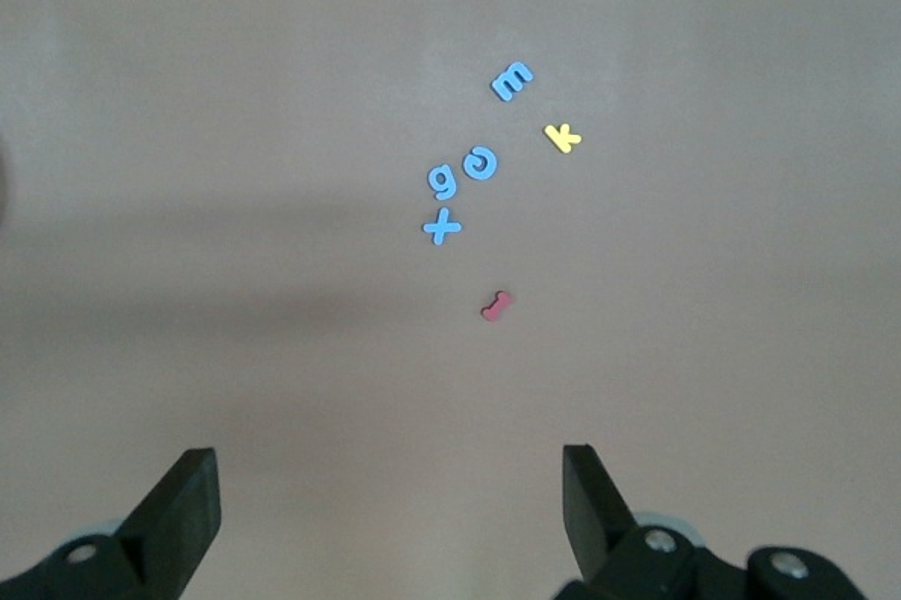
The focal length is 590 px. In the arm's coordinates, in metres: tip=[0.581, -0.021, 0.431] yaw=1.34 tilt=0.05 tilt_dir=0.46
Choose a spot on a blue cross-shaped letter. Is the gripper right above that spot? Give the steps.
Blue cross-shaped letter: pixel (438, 228)
Where the gripper would land: (401, 234)
Gap right in the picture ≈ 0.037 m
Gap up in the picture ≈ 0.007 m
Picture right, in the arm's axes = (cos(yaw), sin(yaw)) = (cos(1.34), sin(1.34)) = (0.229, 0.973)
Picture up, in the arm's axes = (-sin(yaw), cos(yaw)) = (-0.973, 0.229)
Move = gap right · picture right + gap up · picture up = 0.037 · (0.229, 0.973) + 0.007 · (-0.973, 0.229) = (0.002, 0.038) m
New position = tip + move = (0.581, -0.021) + (0.002, 0.038) = (0.583, 0.017) m
Distance to move = √(0.002² + 0.038²) = 0.038 m
Lined up (within 0.02 m)? 0.038 ≥ 0.02, so no
